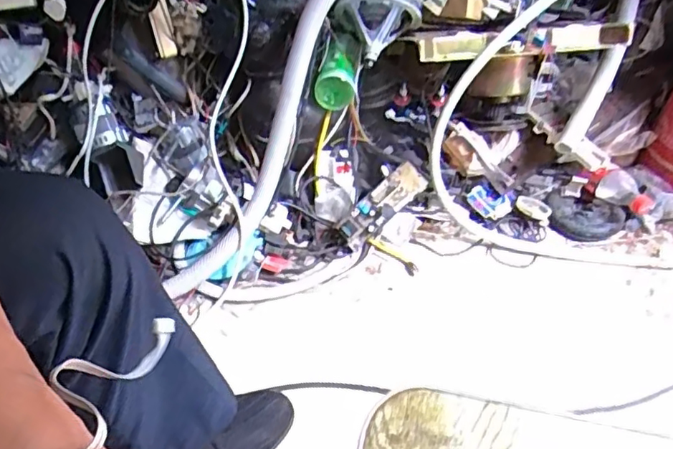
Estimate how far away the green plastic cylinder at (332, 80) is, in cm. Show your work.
Edges: (334, 49), (334, 112)
Real size ≈ 10.8 cm
Size in pixels = 112 - 49 = 63 px
Focal length ≈ 580 px
Depth = focal length * real size / size in pixels = 580 * 10.8 / 63 = 99.4 cm
